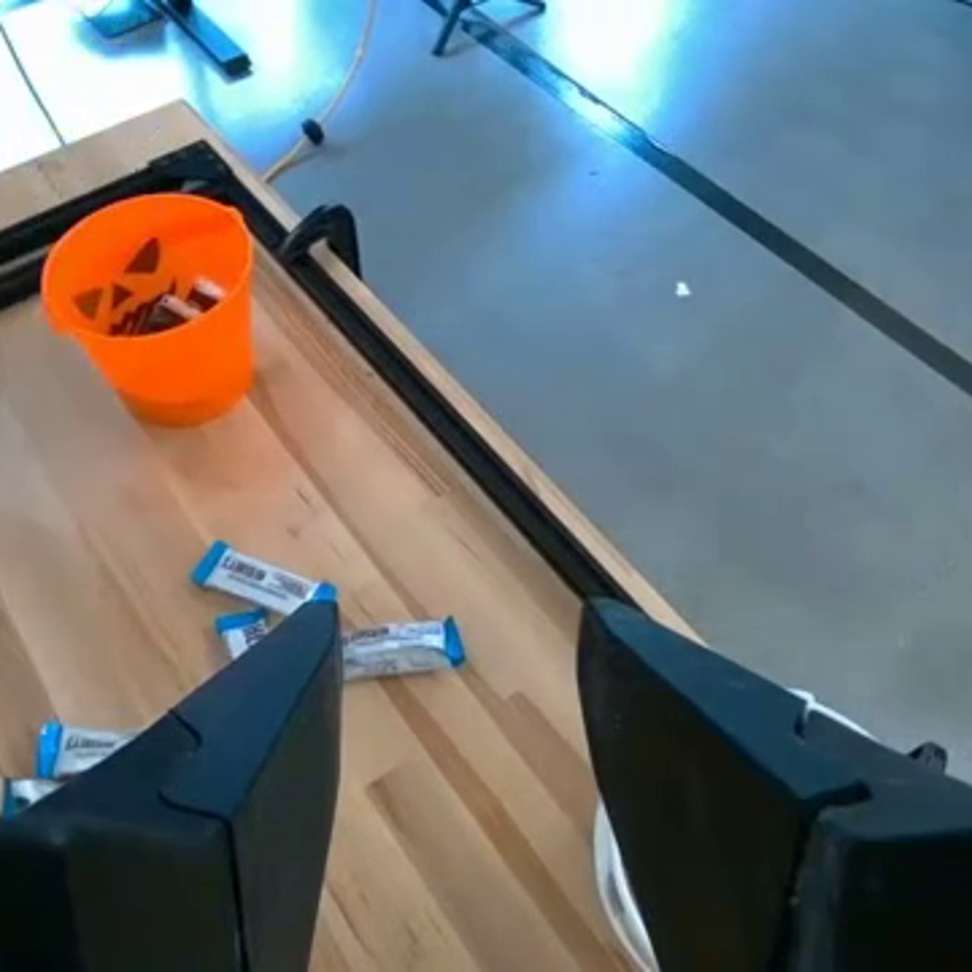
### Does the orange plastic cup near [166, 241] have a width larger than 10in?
No.

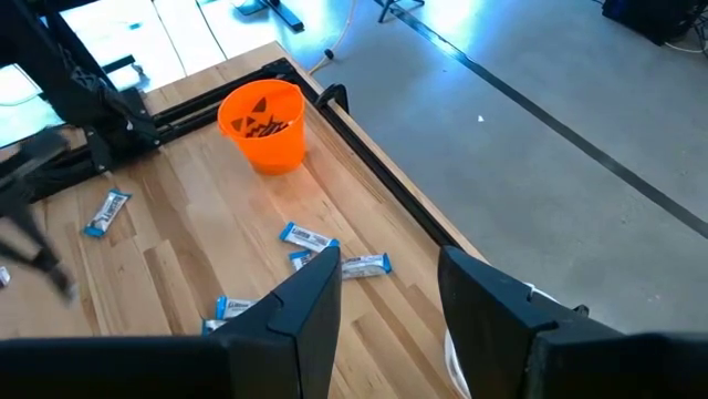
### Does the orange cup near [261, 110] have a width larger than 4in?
Yes.

